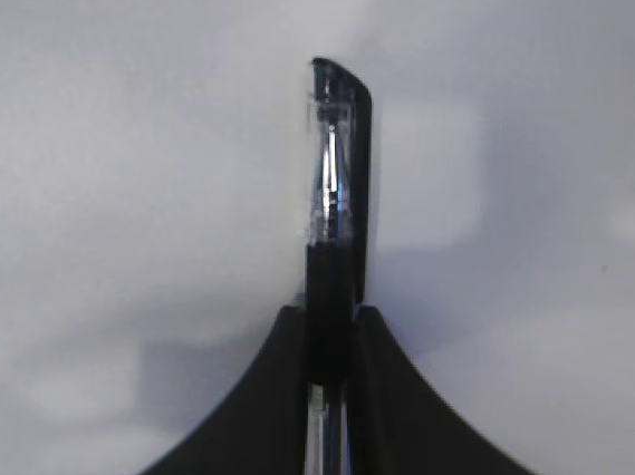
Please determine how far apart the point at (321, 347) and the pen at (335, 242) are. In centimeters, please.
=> About 2.1 cm.
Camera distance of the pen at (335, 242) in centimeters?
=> About 11.2 cm.
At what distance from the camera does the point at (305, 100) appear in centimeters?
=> About 11.6 cm.
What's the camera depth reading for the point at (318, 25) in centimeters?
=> About 11.3 cm.
